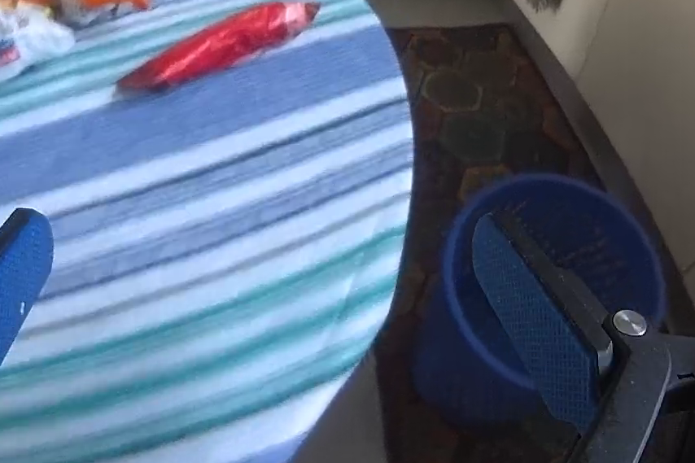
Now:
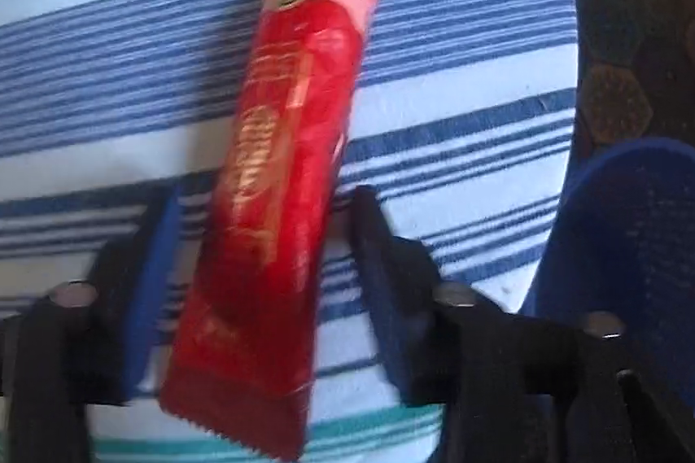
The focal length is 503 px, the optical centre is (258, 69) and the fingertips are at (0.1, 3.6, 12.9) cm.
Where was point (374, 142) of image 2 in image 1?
[303, 132]
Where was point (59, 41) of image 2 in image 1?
[110, 119]
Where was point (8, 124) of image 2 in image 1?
[88, 161]
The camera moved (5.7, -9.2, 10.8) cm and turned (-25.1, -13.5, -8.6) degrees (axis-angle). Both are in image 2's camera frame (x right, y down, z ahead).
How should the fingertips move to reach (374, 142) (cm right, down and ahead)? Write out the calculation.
Same point in image 1: (303, 132)
Lens distortion: small
With the camera's turn undone = (303, 132) rotated by (25.1, 13.5, 8.6) degrees = (440, -80)
Shift in y = -80 − 142 = -222 px
Pixels from centre = -80 − 69 = -149 px
Depth = (focal length × move down − pixels from centre × move ahead) / shift = (503 × (-9.2) − (-149) × 10.8) / (-222) = (-4627.6 − (-1609.2)) / (-222) = -3018.4 / (-222) = 13.6 cm
Right of the camera = (x − centre x) × depth / focal length = (374 − 258) × 13.6 / 503 = 3.1 cm
Down from the camera = (y − centre y) × depth / focal length = (142 − 69) × 13.6 / 503 = 2.0 cm
From the fingertips = (right, down, depth) − fingertips = (3.1, 2.0, 13.6) − (0.1, 3.6, 12.9) = (3.0, -1.6, 0.7) cm
Would the fingertips close on that exact spot? maybe
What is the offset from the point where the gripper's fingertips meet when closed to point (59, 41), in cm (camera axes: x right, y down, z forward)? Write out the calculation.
Same point in image 1: (110, 119)
Lens distortion: small
With the camera's turn undone = (110, 119) rotated by (25.1, 13.5, 8.6) degrees = (240, -121)
Shift in x = 240 − 59 = 181 px
Pixels from centre = 240 − 258 = -18 px
Depth = (focal length × move right − pixels from centre × move ahead) / shift = (503 × 5.7 − (-18) × 10.8) / 181 = (2867.1 − (-194.4)) / 181 = 3061.5 / 181 = 16.9 cm
Right of the camera ≈ -7.1 cm
Down from the camera ≈ -1.0 cm
From the fingertips = (right, down, depth) − fingertips = (-7.1, -1.0, 16.9) − (0.1, 3.6, 12.9) = (-7.2, -4.6, 4.0) cm
Would the fingertips close on that exact spot? no
